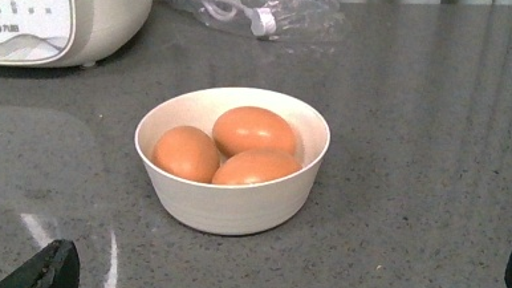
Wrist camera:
how far forward along the gripper's pointing direction is the round white bowl seen at <234, 203> relative to the finger tips
[A] 9.5 centimeters [B] 15.5 centimeters
B

distance left right from fingers to the round white bowl seen at <234, 203> (cm)?
left: 1.2 centimeters

